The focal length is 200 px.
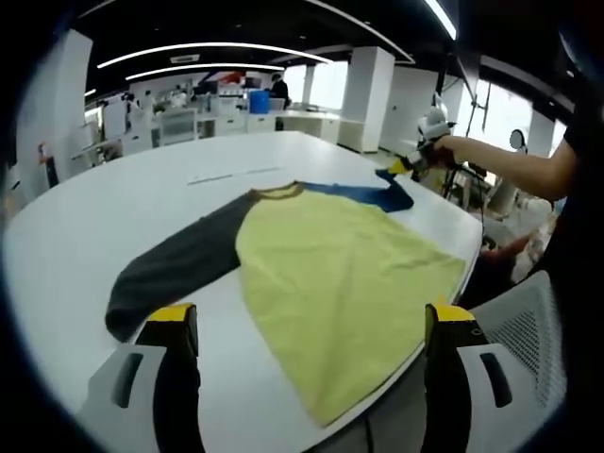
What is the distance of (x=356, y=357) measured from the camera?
0.177 meters

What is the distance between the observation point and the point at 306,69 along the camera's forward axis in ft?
17.392

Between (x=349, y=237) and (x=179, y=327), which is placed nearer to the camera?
(x=179, y=327)

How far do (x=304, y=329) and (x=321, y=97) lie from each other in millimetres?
6355

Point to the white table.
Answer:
(113, 208)

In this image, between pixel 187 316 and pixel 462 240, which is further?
pixel 462 240

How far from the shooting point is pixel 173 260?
244 millimetres

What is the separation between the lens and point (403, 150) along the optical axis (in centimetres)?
442.1

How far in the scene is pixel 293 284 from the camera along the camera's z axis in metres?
0.254

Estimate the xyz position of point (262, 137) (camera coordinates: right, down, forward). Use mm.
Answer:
(-250, -448, 971)

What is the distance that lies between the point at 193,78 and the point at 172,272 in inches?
278.44

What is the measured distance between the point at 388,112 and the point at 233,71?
5065 millimetres

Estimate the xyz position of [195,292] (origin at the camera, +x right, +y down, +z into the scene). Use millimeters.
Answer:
(-148, 90, 218)

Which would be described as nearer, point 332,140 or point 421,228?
point 421,228

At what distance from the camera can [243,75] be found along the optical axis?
16.786 feet

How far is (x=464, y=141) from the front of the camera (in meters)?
0.307

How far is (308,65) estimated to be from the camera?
5.215 m

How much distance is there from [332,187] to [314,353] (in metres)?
0.419
